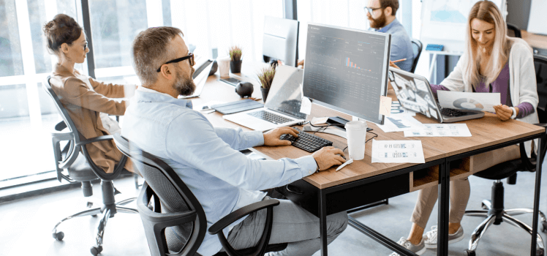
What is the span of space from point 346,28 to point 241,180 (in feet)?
2.85

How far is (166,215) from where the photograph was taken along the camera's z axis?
1.41 metres

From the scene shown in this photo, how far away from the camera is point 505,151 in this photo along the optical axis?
210cm

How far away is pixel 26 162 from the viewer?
3.39 meters

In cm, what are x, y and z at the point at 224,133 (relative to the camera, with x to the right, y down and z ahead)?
(-21, 2, 191)

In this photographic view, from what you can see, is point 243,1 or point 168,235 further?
point 243,1

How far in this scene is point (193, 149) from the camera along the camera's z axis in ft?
4.53

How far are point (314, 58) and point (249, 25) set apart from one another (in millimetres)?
1939

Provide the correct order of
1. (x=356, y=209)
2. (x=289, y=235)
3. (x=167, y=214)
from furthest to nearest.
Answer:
(x=356, y=209)
(x=289, y=235)
(x=167, y=214)

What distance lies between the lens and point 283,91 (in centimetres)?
231

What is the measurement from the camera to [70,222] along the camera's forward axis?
2.92m

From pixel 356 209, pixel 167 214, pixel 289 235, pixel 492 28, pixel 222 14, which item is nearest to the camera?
pixel 167 214

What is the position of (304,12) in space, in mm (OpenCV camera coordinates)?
(306, -1133, 4355)

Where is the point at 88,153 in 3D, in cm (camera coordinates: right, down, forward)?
(-101, 14, 241)

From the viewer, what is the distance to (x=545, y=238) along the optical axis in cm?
234

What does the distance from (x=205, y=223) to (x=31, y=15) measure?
2.43m

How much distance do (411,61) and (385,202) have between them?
3.47 feet

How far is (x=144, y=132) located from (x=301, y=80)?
1.00 meters

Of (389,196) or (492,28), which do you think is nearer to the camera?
(389,196)

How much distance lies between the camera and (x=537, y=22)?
11.7 ft

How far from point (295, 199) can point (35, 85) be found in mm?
2407

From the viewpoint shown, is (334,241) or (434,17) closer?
(334,241)

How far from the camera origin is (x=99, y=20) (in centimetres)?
328
